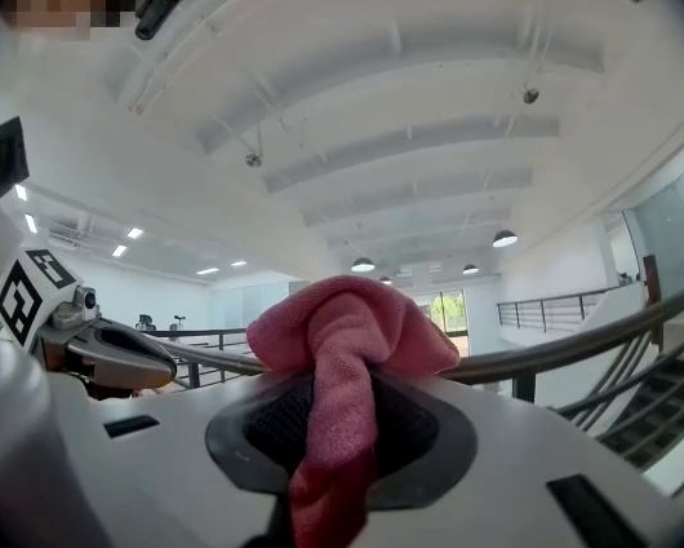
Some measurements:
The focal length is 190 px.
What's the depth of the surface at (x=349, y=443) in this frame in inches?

Close to 2.8 inches.

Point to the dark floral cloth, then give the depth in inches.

I can't tell, because I don't see any dark floral cloth.

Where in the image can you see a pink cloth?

(x=343, y=376)

